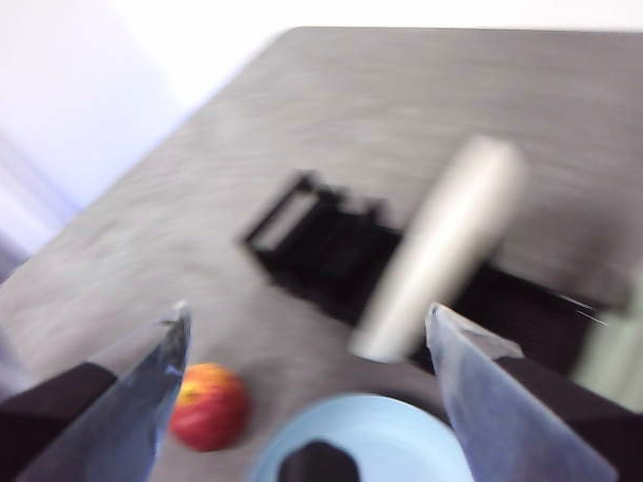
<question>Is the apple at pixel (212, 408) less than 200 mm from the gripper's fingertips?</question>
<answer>no</answer>
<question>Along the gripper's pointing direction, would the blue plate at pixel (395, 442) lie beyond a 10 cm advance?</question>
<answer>yes</answer>
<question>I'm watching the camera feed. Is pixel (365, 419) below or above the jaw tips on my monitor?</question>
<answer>below</answer>
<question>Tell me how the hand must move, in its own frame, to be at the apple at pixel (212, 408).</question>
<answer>85 mm left, 224 mm down, 214 mm forward</answer>
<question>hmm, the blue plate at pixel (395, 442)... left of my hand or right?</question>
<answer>right</answer>
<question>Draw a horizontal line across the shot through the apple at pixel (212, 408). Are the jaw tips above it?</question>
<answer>yes</answer>
